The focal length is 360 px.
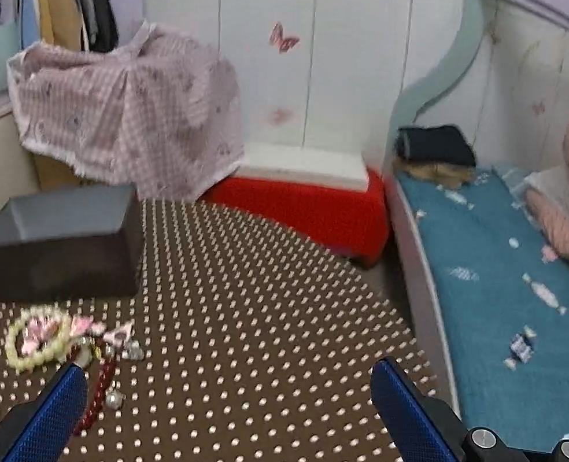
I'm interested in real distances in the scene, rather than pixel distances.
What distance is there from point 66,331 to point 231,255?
0.174 metres

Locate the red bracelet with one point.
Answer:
(99, 392)

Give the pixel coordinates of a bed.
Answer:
(538, 299)

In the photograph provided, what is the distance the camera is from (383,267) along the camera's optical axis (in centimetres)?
154.4

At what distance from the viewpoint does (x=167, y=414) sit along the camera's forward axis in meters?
0.197

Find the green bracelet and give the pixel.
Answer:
(35, 340)

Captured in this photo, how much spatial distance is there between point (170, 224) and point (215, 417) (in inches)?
9.61

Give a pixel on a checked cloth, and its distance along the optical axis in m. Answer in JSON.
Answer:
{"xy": [128, 114], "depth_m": 0.821}

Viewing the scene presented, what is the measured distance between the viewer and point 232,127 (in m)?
1.388

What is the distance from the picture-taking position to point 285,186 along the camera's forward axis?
4.482 feet

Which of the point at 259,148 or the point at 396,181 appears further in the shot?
the point at 259,148

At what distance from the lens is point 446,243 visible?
0.965 m

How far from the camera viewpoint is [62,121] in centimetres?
86.4

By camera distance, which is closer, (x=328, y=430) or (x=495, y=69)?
(x=328, y=430)

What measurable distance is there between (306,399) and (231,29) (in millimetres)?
1542

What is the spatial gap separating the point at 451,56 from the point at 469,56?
0.086 m

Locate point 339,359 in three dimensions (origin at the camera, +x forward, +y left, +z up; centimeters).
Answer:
(25.2, -4.3, -9.3)

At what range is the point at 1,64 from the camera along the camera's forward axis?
821 mm

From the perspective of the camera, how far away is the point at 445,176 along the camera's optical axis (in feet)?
4.241

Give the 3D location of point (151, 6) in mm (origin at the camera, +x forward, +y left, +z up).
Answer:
(1316, 543, 1042)
